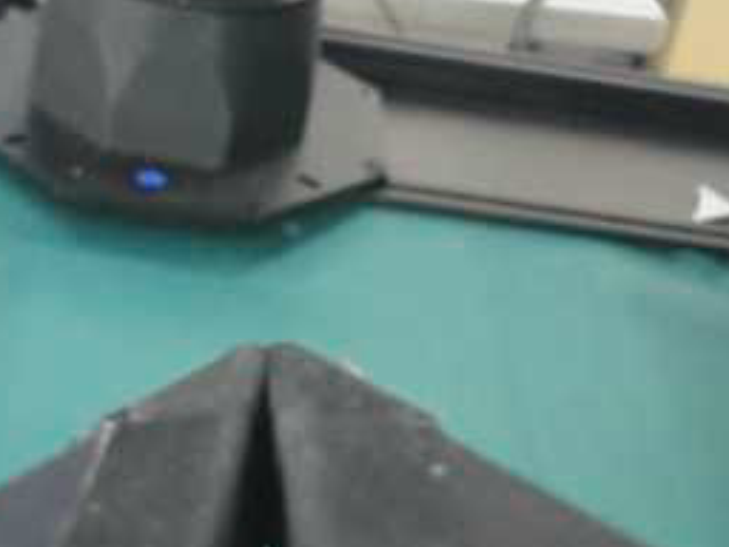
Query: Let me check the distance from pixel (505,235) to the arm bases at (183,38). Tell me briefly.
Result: About 6.2 in.
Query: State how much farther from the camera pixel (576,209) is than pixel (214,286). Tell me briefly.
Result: 4.0 in, approximately.
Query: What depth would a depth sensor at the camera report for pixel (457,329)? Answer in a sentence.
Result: It's 27.1 in away.
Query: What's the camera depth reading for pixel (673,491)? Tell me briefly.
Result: 24.8 in.
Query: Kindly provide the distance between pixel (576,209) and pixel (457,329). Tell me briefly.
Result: roughly 4.6 in
